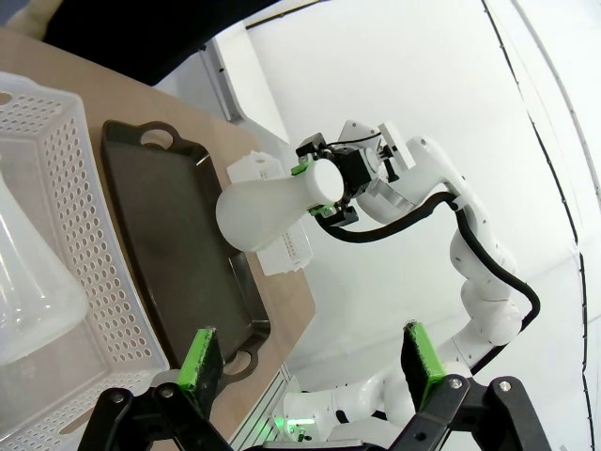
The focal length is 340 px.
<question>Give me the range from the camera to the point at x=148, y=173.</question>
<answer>47.4 centimeters</answer>
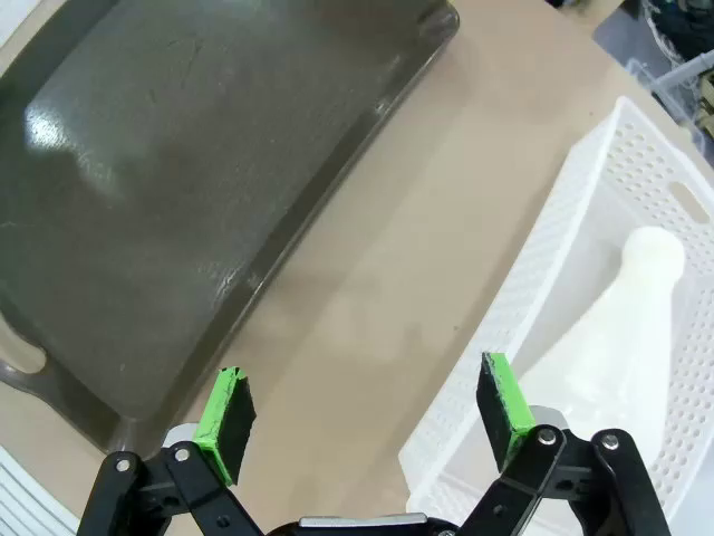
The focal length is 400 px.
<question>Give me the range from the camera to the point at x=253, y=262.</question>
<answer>24.4 centimeters</answer>
